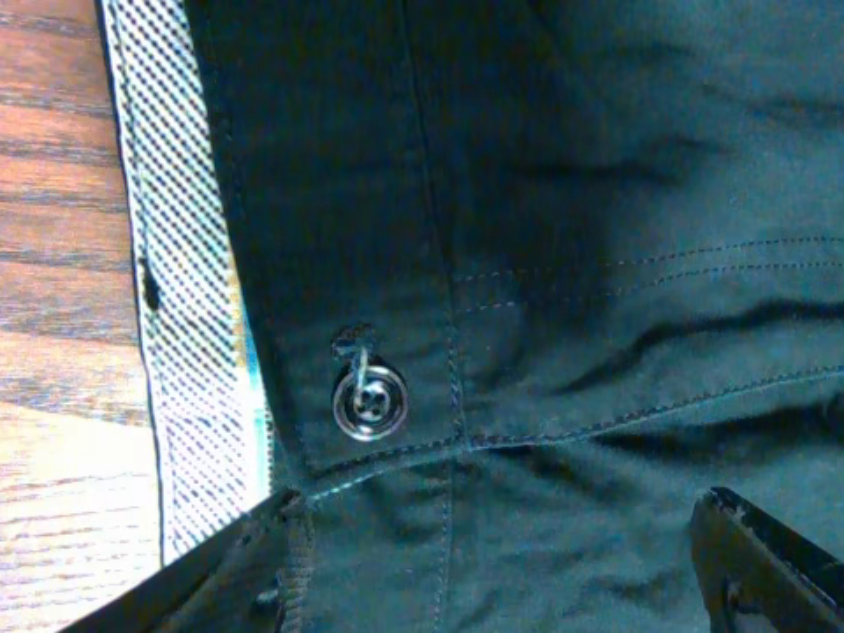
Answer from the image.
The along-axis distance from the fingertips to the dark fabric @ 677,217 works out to 7 centimetres.
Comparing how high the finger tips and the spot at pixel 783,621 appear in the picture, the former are higher.
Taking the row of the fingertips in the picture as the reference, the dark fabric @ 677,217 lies above it.
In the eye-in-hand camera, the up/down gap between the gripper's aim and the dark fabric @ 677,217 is 3 centimetres up.
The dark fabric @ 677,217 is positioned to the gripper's right.
